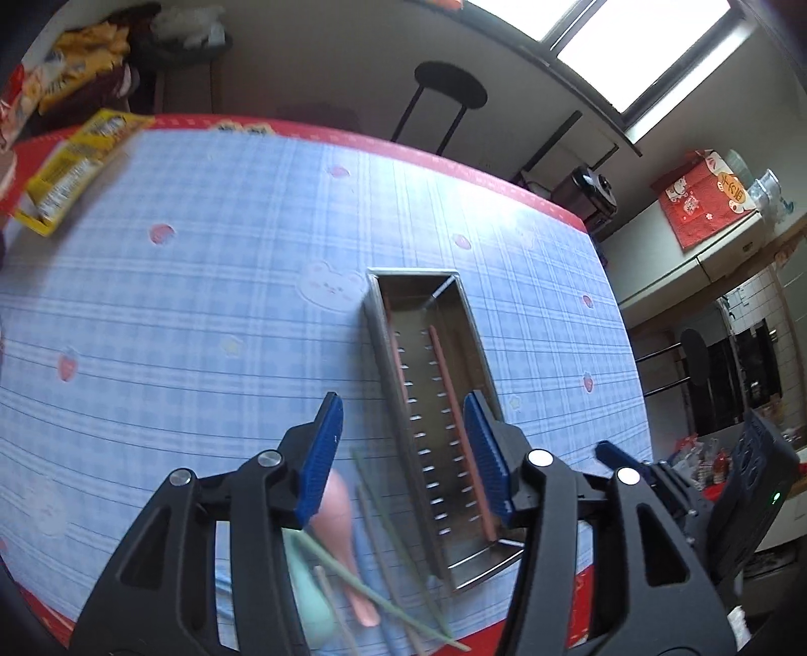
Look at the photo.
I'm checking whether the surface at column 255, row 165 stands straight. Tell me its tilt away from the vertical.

90 deg.

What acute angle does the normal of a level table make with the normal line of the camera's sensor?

33 deg.

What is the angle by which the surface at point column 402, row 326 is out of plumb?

89 deg.

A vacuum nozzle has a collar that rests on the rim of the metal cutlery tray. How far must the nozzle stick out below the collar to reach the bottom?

3.9cm.

